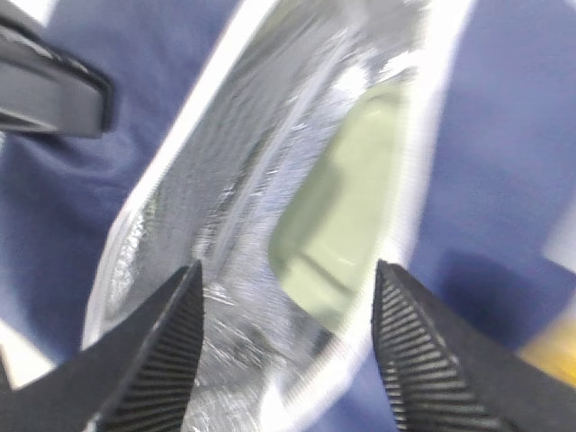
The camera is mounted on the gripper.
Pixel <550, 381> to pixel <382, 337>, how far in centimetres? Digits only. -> 4.6
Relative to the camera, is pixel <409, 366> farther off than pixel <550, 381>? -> yes
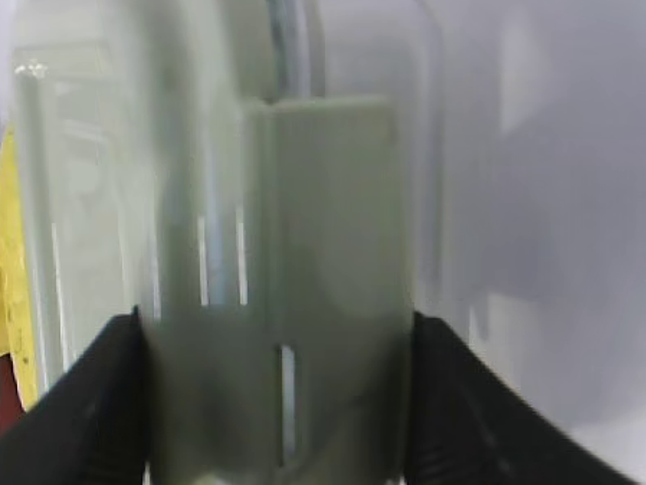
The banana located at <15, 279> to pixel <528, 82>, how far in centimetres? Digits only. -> 18.9
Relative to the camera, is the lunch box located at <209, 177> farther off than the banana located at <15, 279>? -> no
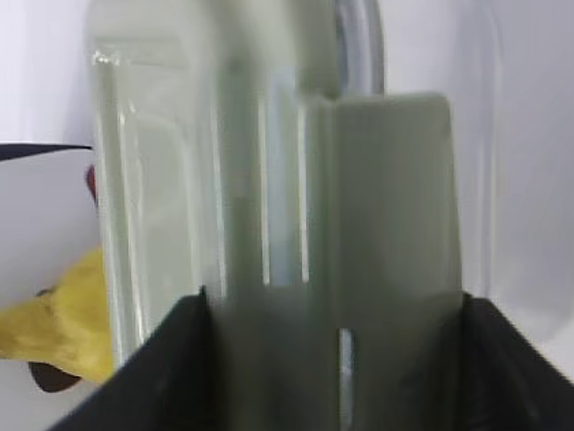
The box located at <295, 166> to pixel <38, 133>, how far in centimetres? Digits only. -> 53.7
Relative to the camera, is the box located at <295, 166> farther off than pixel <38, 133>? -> no
